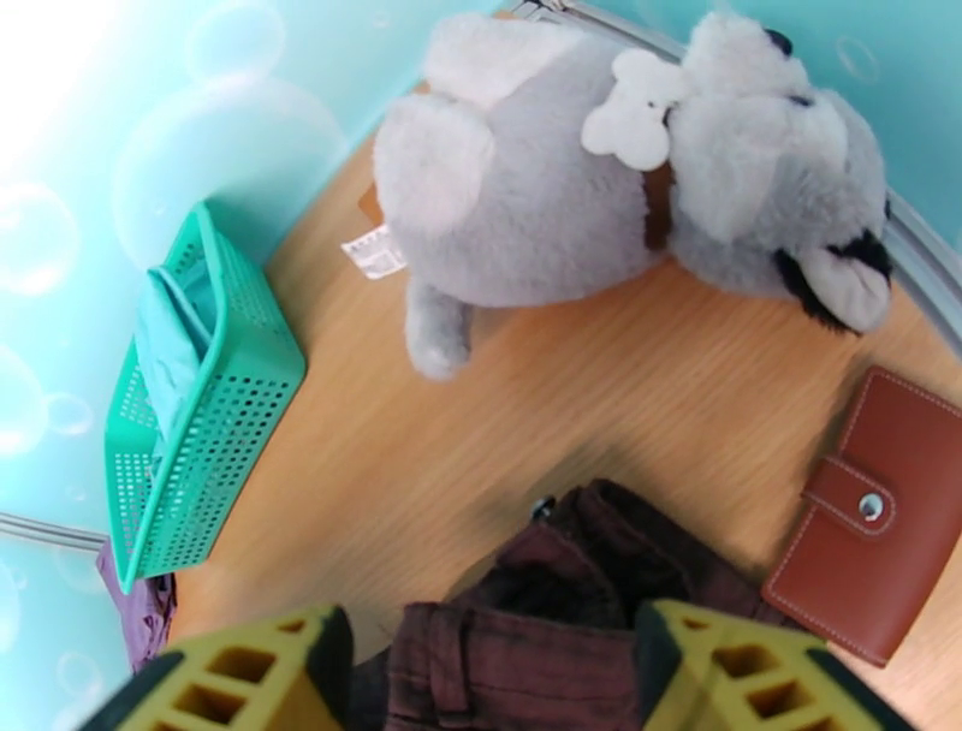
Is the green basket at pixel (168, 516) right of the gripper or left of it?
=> left
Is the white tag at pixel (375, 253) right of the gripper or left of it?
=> left
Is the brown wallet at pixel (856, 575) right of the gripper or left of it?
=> right
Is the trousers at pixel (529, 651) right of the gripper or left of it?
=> right
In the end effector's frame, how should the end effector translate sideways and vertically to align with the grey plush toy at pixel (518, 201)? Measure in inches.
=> right: 0.3in, up: 2.3in
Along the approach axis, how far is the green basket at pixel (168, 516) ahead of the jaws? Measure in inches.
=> 8.2in
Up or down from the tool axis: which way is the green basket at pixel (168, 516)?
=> down
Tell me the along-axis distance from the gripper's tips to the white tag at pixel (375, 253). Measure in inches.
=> 7.1in
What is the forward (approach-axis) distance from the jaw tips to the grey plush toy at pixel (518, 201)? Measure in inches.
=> 5.6in
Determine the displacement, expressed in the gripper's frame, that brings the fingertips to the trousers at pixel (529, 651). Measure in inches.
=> right: 0.4in, down: 3.1in, forward: 1.7in
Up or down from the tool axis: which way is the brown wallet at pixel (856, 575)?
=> down
